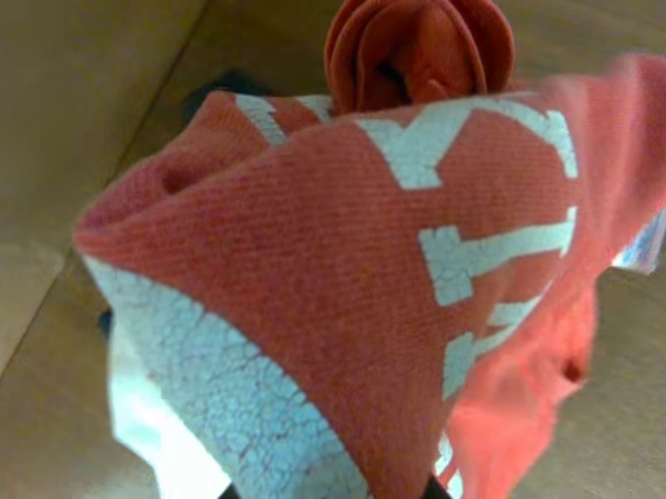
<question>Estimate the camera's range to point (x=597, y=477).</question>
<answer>0.315 metres</answer>
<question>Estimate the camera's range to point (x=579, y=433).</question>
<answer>0.320 metres</answer>
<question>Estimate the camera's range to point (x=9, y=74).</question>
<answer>0.359 metres</answer>
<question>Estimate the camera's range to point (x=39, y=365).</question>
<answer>0.414 metres</answer>
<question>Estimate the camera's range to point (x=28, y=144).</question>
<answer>0.392 metres</answer>
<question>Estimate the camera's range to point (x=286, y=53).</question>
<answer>0.402 metres</answer>
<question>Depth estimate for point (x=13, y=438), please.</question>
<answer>0.408 metres</answer>
